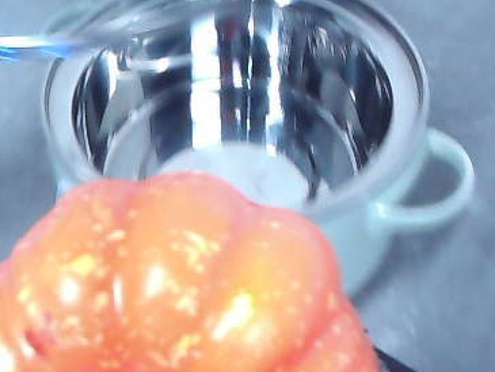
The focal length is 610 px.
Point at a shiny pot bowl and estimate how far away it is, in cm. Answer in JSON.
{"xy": [284, 87], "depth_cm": 47.4}
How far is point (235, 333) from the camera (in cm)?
8.4
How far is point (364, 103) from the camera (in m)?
0.418
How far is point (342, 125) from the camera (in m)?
0.450
